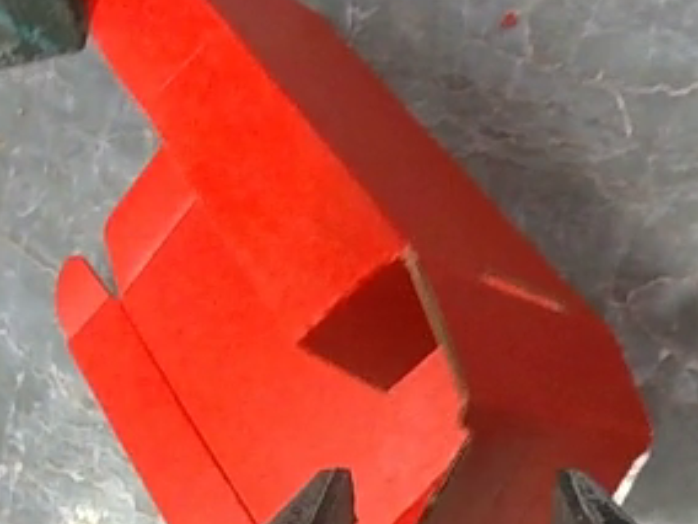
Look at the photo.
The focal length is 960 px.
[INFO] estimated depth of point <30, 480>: 34 cm
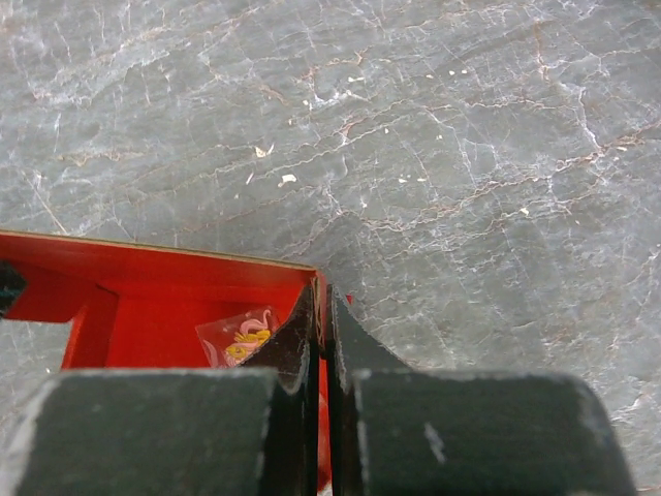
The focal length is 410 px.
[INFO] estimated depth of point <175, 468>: 3 cm
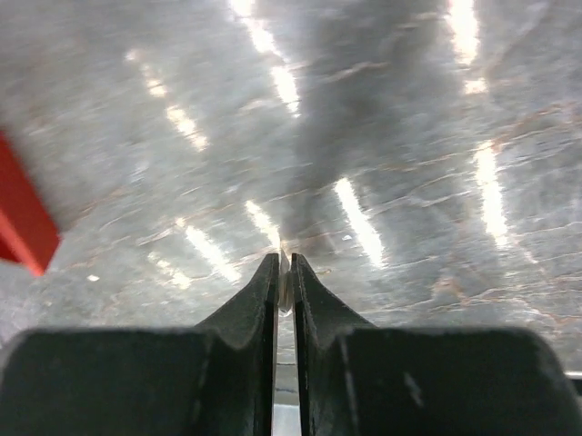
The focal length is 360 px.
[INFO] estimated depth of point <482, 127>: 11 cm
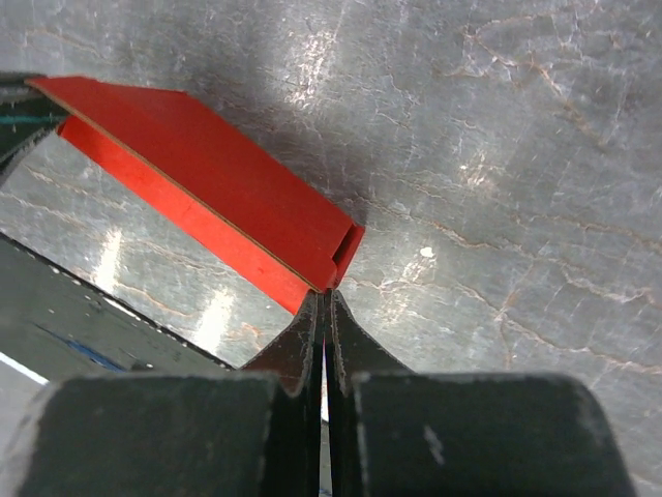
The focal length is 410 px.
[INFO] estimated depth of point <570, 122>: 19 cm
